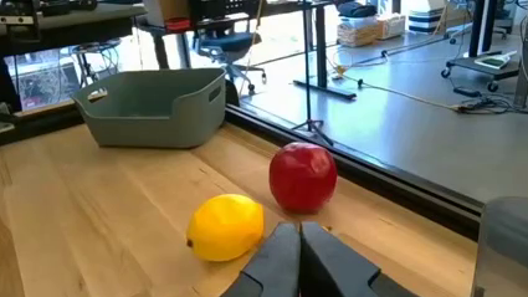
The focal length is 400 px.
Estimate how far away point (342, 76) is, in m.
3.868
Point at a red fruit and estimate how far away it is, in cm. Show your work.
Position in the image: (303, 175)
Edges: (303, 143), (303, 213)
Apparent size = 213 - 143 = 70 px
True size ~ 6.6 cm
Depth = focal length * true size / apparent size = 400 * 6.6 / 70 = 37.7 cm
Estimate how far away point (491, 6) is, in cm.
349.9
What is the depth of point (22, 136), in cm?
65.5
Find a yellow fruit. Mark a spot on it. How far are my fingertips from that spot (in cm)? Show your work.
Where the fingertips would meet: at (305, 237), depth ~ 10.9 cm
Yellow fruit: at (226, 224), depth ~ 31.8 cm
Ahead = object depth - fingertip depth = 31.8 - 10.9 = 20.9 cm
Right of the fingertips ~ -4.2 cm
Down from the fingertips ~ 2.5 cm
Total distance = sqrt(ahead**2 + right**2 + down**2) = sqrt(20.9**2 + (-4.2)**2 + 2.5**2) = 21.5 cm
